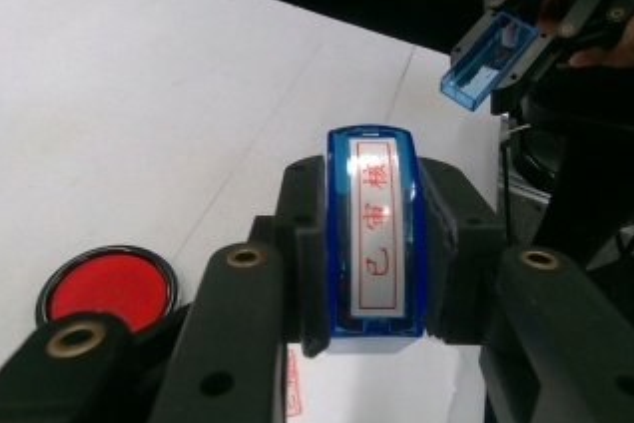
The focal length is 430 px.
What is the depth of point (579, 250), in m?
0.431
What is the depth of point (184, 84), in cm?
36.4
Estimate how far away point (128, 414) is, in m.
0.061
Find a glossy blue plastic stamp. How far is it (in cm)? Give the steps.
Pixel: (375, 200)
Opposite edges: (376, 126), (376, 334)
Size in pixels = 334 - 126 = 208 px
True size ≈ 5.1 cm
Distance from the camera = focal length * true size / size in pixels = 430 * 5.1 / 208 = 10.5 cm
